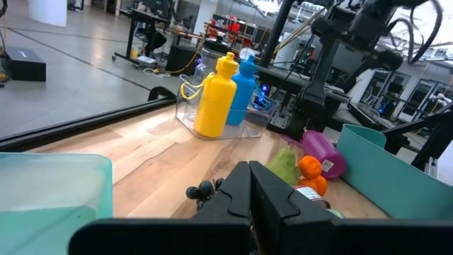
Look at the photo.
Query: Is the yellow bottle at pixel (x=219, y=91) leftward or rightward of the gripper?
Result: Left.
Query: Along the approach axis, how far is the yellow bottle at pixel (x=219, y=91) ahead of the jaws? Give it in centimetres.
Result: 38.4 centimetres.
